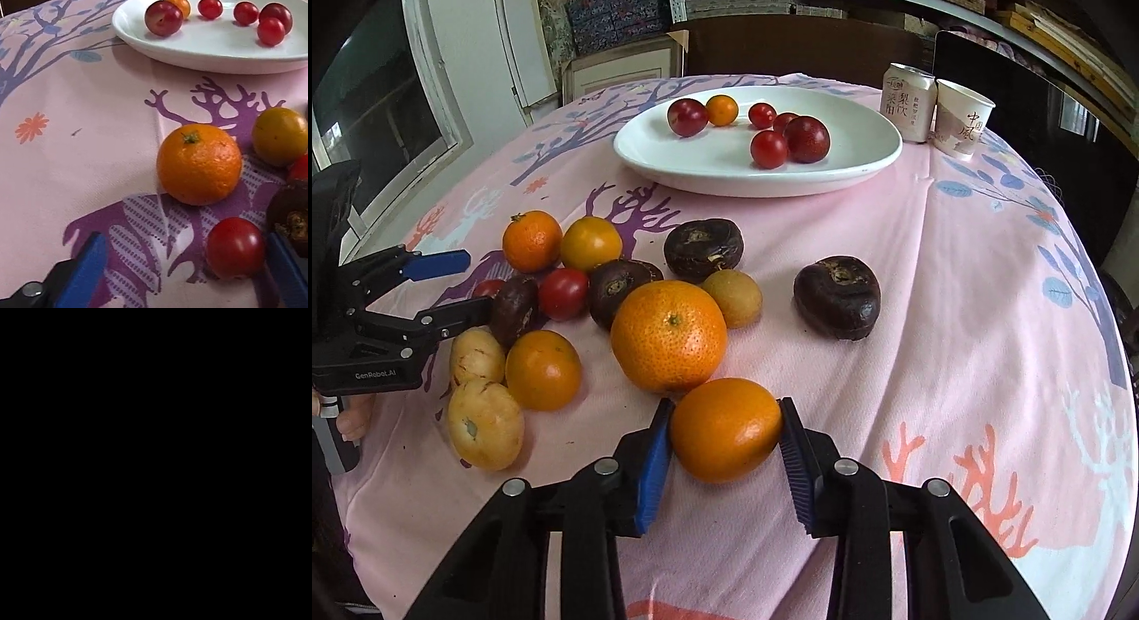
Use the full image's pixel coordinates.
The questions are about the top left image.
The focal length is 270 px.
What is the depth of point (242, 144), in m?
0.177
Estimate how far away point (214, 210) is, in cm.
15.0
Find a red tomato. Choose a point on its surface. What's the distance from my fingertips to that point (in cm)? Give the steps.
Where the fingertips would meet: pixel (185, 238), depth ≈ 13.1 cm
Red tomato: pixel (235, 247), depth ≈ 10.9 cm
Ahead = object depth - fingertip depth = 10.9 - 13.1 = -2.2 cm
Right of the fingertips ≈ 2.1 cm
Down from the fingertips ≈ -0.1 cm
Distance = √(ahead² + right² + down²) = √((-2.2)² + 2.1² + (-0.1)²) = 3.0 cm
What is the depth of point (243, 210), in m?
0.150
